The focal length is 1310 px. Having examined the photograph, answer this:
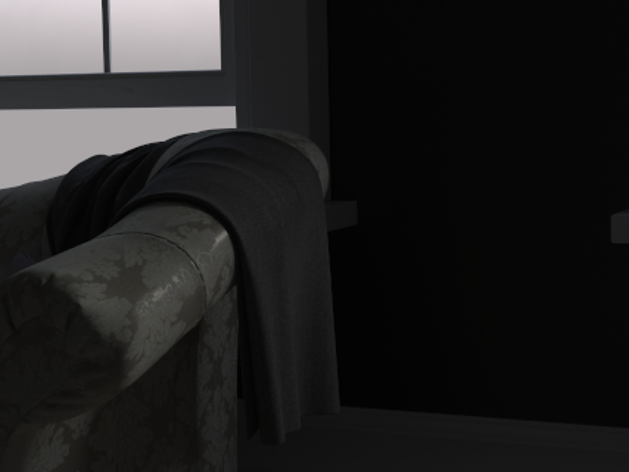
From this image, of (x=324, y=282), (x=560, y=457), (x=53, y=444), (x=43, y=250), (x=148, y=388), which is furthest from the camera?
(x=560, y=457)

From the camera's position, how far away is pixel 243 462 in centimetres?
387

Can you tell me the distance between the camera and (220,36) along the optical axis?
372cm

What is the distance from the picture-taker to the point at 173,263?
2161 mm

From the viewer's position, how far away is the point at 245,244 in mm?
2294

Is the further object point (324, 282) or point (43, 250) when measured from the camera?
point (43, 250)

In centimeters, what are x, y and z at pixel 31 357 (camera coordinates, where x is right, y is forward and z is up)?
(-44, 208, -19)

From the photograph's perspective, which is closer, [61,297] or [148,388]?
[61,297]

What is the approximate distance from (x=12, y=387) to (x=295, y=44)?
167cm

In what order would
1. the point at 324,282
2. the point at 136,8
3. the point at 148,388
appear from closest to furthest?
1. the point at 148,388
2. the point at 324,282
3. the point at 136,8

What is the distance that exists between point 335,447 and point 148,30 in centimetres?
132

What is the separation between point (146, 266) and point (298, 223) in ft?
1.53

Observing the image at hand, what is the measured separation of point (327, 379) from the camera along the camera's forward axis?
2630 mm

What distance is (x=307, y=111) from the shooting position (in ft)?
11.6

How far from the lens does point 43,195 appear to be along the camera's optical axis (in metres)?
3.33

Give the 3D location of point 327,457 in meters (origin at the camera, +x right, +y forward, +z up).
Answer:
(0.04, 3.75, -0.63)

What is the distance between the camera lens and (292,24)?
3.52 metres

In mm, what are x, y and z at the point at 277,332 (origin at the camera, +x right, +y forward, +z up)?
(-66, 2401, -175)

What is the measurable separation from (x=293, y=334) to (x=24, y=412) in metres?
0.62

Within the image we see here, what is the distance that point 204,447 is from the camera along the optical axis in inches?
104

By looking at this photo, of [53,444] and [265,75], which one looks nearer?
[53,444]

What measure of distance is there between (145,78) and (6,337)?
6.07 ft

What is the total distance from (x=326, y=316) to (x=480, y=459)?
1.11 m
